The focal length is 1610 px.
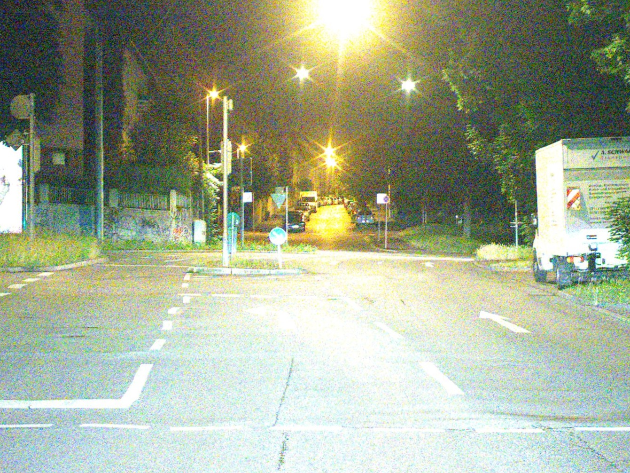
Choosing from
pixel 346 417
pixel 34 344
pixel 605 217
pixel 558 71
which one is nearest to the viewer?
pixel 346 417

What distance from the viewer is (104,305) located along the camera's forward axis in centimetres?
2553

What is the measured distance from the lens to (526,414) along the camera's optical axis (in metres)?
12.5

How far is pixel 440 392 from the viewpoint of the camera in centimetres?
1415

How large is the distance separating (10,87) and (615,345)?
3245cm

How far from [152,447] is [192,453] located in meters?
0.33

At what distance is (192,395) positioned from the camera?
44.9 ft

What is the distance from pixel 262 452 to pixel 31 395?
3762mm

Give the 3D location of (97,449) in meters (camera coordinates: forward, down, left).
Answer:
(10.47, 1.37, 1.41)

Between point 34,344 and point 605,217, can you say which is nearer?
point 34,344

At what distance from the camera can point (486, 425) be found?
11908 millimetres

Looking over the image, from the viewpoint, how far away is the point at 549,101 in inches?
1667

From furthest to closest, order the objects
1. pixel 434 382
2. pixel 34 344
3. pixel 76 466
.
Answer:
1. pixel 34 344
2. pixel 434 382
3. pixel 76 466

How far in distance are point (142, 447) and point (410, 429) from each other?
2193 millimetres

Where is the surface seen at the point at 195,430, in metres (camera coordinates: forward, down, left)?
(11.43, 1.37, 0.85)

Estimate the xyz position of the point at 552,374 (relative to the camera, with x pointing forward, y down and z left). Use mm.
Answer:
(15853, 1352, -2349)

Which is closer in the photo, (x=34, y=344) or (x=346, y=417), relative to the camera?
(x=346, y=417)

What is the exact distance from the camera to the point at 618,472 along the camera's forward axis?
9.64 metres

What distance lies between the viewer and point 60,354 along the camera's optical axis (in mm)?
17208

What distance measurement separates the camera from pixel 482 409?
41.9 ft

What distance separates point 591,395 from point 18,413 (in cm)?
494

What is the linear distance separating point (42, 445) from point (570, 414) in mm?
4197

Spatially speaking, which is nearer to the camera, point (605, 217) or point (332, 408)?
point (332, 408)
